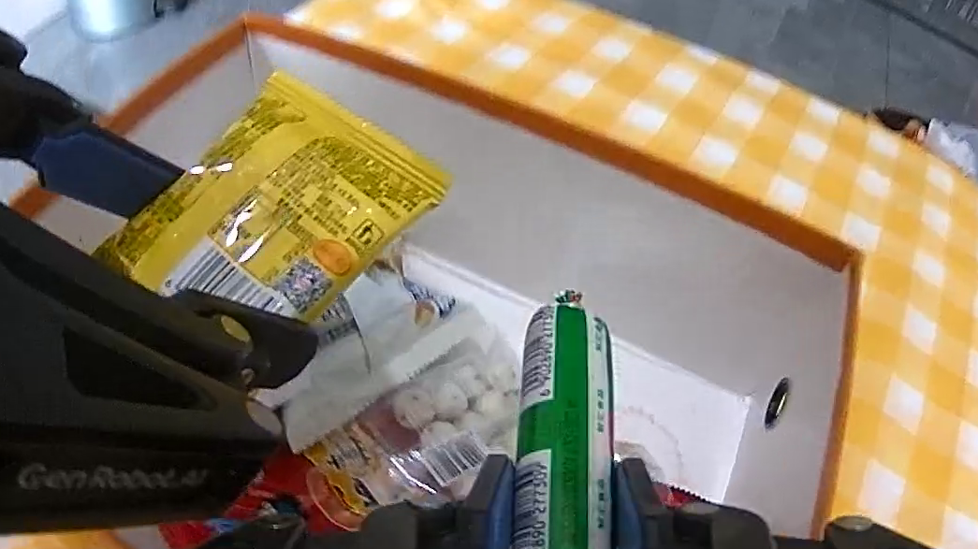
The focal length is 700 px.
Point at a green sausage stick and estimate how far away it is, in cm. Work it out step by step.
Pixel: (564, 427)
Opposite edges: (515, 464), (613, 463)
Span in pixels = √((613 - 515)² + (464 - 463)²) = 98 px
Physical span ≈ 2.0 cm
Distance from the camera = focal length × physical span / span in pixels = 700 × 2.0 / 98 = 14.3 cm
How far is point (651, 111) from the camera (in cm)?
47.1
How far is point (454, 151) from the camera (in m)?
0.29
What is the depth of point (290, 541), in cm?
8.3
